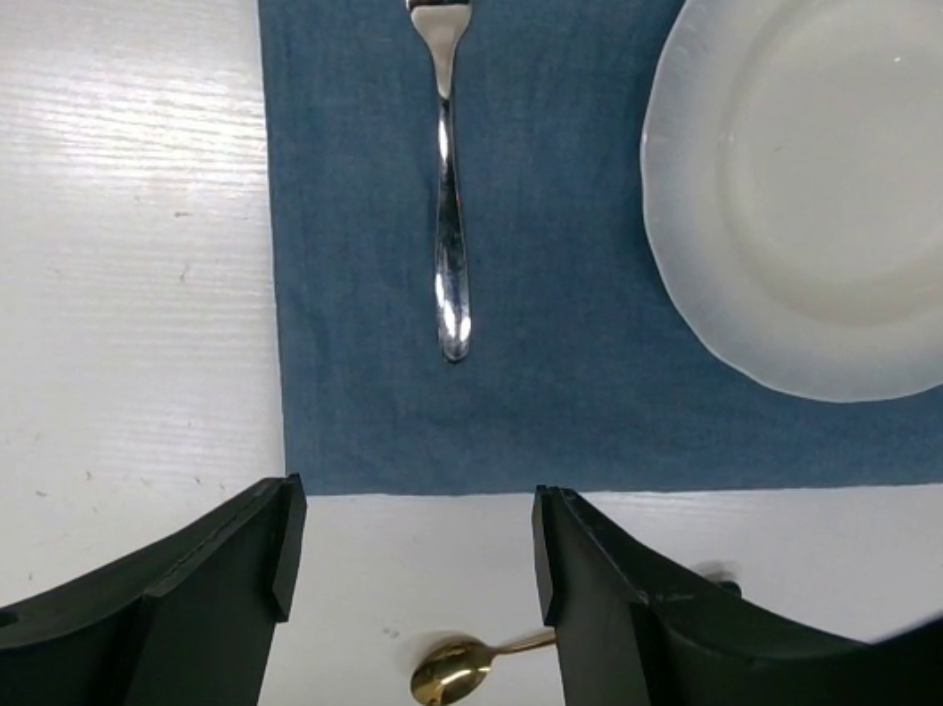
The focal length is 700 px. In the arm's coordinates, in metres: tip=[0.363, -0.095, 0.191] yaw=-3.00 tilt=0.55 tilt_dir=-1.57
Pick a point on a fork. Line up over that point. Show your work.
Fork: at (439, 11)
Where the gripper would land: (397, 327)
Offset right in the image ≈ 0.018 m
Offset up in the image ≈ 0.125 m
Image right, in the arm's axes = (cos(yaw), sin(yaw)) = (cos(-3.00), sin(-3.00)) = (-0.990, -0.141)
Image up, in the arm's axes = (-sin(yaw), cos(yaw)) = (0.141, -0.990)
Move = offset right × image right + offset up × image up = 0.018 × (-0.990, -0.141) + 0.125 × (0.141, -0.990) = (0.000, -0.126) m
Goal = tip + move = (0.363, -0.095) + (0.000, -0.126) = (0.363, -0.221) m
Distance to move = √(0.000² + (-0.126)²) = 0.126 m
Lined up before moving (within 0.02 m)? 0.126 ≥ 0.02, so no
